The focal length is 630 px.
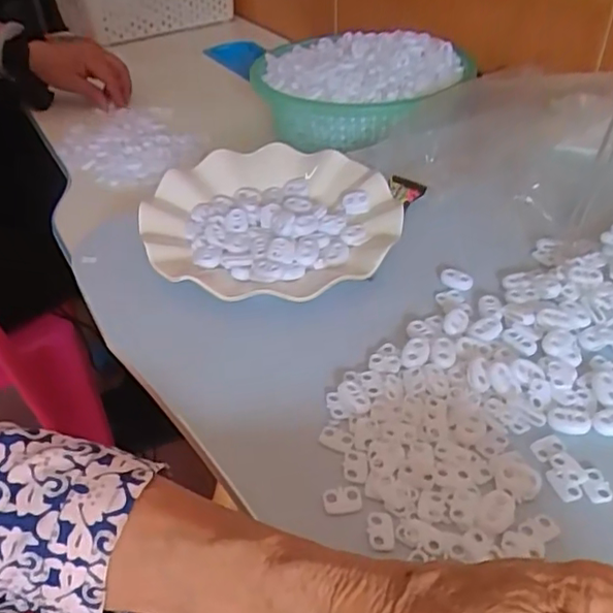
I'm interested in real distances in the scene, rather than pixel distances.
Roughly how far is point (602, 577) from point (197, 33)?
1.186 meters

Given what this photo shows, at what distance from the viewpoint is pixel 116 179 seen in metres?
0.707

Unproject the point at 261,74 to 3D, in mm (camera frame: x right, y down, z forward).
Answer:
(-49, -255, 689)

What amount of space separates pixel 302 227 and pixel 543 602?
29.5cm

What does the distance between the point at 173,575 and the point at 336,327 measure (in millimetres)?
217

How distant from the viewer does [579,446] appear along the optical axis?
1.067ft

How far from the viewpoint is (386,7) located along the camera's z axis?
969 millimetres

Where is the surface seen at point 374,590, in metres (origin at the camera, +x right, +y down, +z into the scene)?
(0.024, 0.099, 0.219)

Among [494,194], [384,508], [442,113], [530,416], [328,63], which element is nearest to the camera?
[384,508]

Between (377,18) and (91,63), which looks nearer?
(91,63)

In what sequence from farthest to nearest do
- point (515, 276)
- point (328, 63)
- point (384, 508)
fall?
1. point (328, 63)
2. point (515, 276)
3. point (384, 508)

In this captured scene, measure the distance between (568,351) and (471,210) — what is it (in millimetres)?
152

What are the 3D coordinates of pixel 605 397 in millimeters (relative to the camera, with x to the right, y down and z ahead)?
(165, 50, 345)

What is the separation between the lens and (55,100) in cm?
90.3

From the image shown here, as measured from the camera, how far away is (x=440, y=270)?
1.425 ft

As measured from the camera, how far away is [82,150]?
776 mm

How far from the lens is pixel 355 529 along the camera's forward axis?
294 mm

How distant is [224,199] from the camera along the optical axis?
479 mm

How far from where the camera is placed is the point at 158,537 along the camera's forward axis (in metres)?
0.252

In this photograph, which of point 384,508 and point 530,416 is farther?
point 530,416

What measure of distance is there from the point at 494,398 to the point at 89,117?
0.727 meters

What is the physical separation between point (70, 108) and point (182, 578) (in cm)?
81.4

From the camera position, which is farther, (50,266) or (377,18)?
(377,18)
